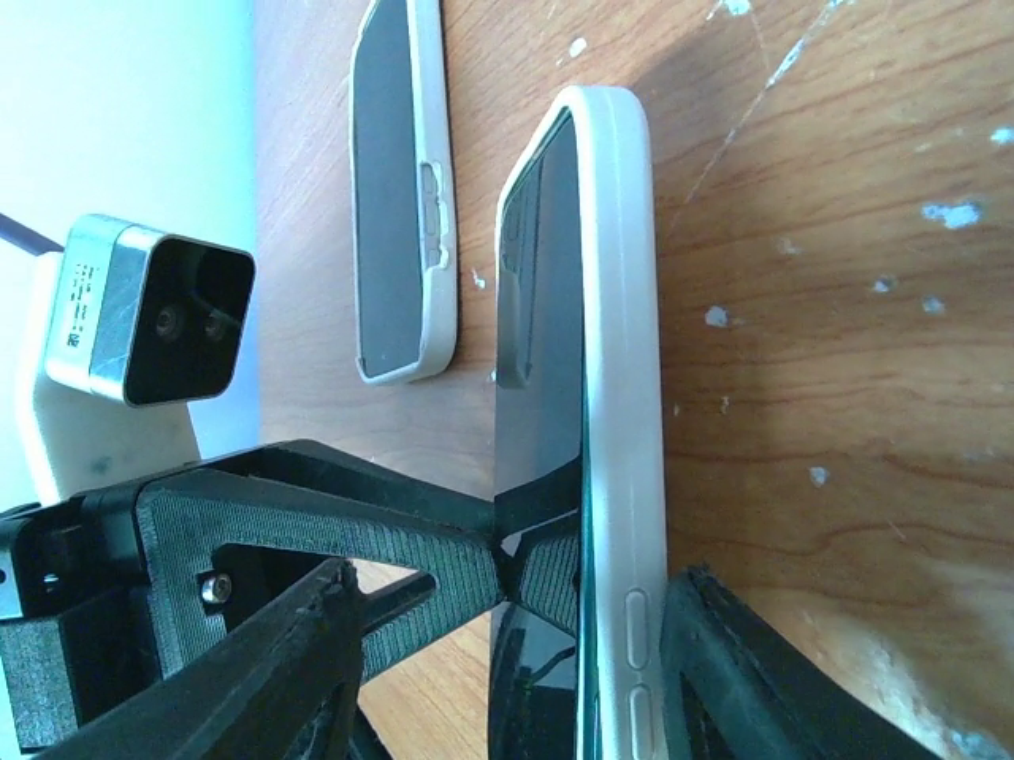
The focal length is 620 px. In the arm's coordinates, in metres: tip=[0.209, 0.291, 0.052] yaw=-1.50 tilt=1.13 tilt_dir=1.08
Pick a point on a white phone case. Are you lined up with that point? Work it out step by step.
White phone case: at (610, 125)
Spot straight below the gripper: (716, 551)
Gap right in the picture ≈ 0.009 m, ignoring height (the point only appears left of the landing spot because of the viewpoint)
Gap up in the picture ≈ 0.071 m
Picture right, in the arm's axes = (cos(yaw), sin(yaw)) = (cos(-1.50), sin(-1.50)) = (0.071, -0.997)
Picture up, in the arm's axes = (-sin(yaw), cos(yaw)) = (0.997, 0.071)
Move = gap right × picture right + gap up × picture up = 0.009 × (0.071, -0.997) + 0.071 × (0.997, 0.071) = (0.071, -0.004) m
Target = tip + move = (0.209, 0.291) + (0.071, -0.004) = (0.280, 0.287) m
Distance to move = √(0.071² + (-0.004)²) = 0.071 m
Lined up (within 0.02 m)? 0.071 ≥ 0.02, so no
